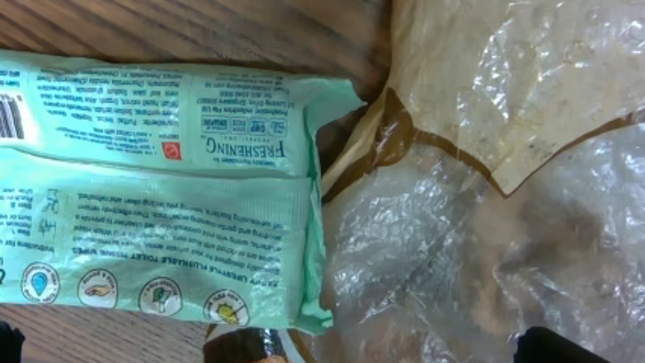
[INFO] deeper of the spot at pixel 624,241 and the spot at pixel 162,353: spot at pixel 162,353
[INFO] the spot at pixel 538,212 camera distance (centimetres): 12
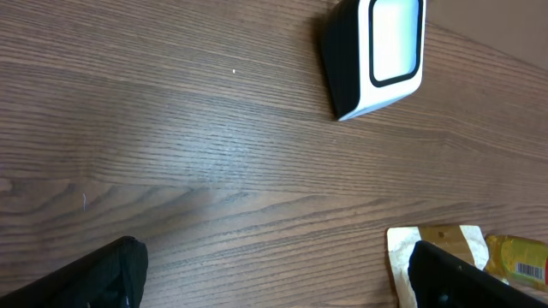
[INFO] deeper of the spot at pixel 477,256 and the spot at pixel 114,122: spot at pixel 477,256
[INFO] the spot at pixel 62,116 camera distance (centimetres): 22
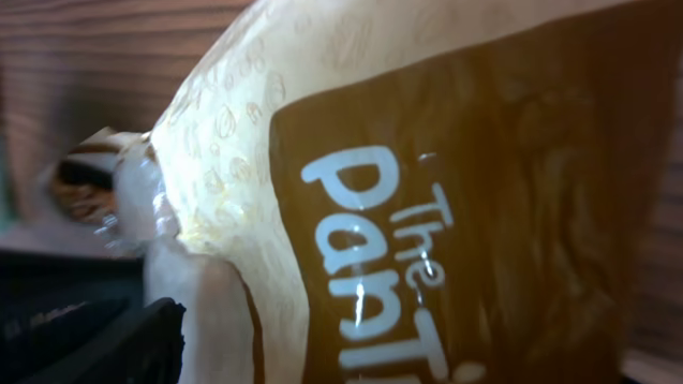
[INFO] deeper of the spot at pixel 521,16 and the spot at pixel 23,195: spot at pixel 23,195
[INFO] the spot at pixel 644,147 camera distance (centimetres): 8
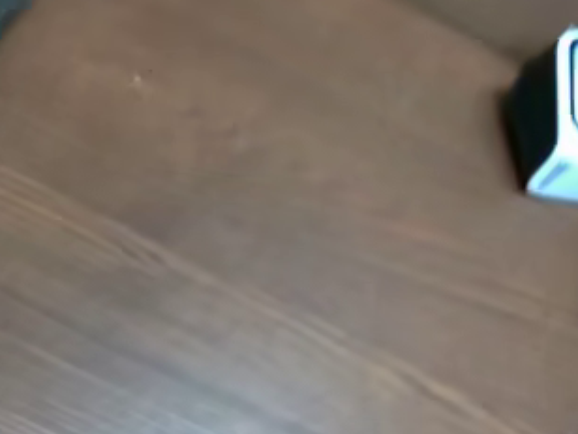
[INFO] deeper of the spot at pixel 363,241 and the spot at pixel 312,66: spot at pixel 312,66
[INFO] the spot at pixel 70,305 camera distance (centimetres): 35
